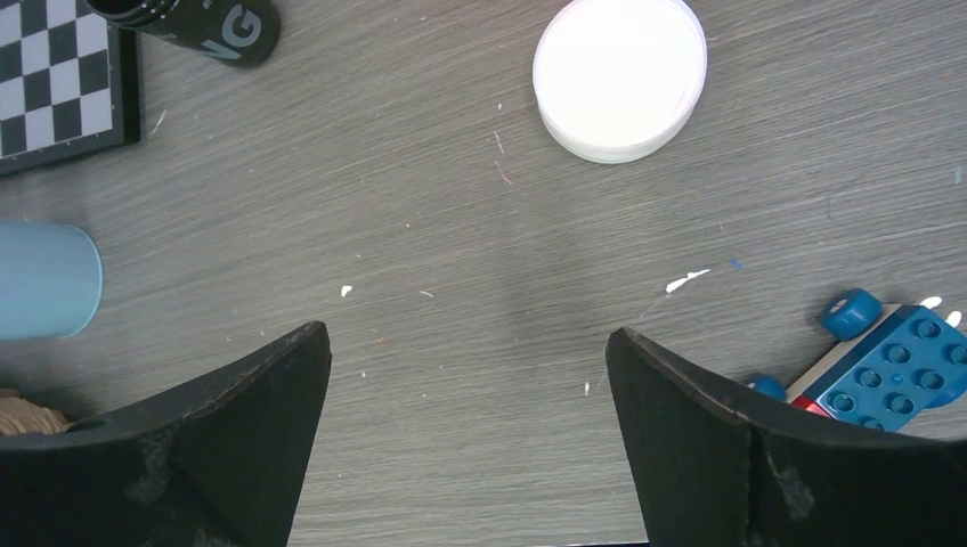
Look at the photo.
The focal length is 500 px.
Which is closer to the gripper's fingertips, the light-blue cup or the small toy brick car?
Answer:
The small toy brick car.
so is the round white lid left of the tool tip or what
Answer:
No.
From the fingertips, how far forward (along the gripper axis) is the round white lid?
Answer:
Approximately 7.1 inches.
